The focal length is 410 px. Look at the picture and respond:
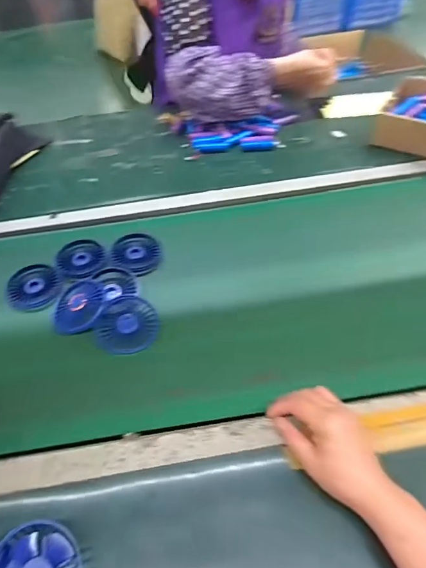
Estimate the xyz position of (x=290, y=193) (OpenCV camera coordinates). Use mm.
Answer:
(143, -182, 818)

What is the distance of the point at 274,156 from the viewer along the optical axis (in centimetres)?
88.1

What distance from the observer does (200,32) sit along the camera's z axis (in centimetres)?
82.6

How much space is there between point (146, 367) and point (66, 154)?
1.714 ft

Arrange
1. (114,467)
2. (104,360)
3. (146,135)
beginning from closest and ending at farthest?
(114,467) < (104,360) < (146,135)

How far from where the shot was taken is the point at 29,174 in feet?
2.601

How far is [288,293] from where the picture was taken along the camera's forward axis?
754 mm

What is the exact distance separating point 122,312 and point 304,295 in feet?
1.106

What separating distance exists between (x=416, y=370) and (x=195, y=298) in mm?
348

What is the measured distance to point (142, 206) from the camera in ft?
2.599

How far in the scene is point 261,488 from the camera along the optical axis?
0.470 m

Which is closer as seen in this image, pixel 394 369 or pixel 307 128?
pixel 394 369

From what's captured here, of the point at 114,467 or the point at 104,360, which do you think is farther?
the point at 104,360

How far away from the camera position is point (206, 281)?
0.730 metres

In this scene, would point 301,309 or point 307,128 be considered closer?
point 301,309

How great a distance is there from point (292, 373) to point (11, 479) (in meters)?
0.469

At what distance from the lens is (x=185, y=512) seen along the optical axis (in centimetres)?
45.2

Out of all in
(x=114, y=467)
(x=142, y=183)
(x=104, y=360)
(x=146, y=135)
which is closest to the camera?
(x=114, y=467)

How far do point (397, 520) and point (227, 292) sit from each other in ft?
1.333

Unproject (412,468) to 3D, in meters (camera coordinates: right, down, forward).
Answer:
(0.213, 0.201, 0.509)

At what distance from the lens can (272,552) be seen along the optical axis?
443 mm

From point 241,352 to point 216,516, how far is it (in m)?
0.312

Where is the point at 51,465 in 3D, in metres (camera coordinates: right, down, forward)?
(-0.191, 0.211, 0.464)
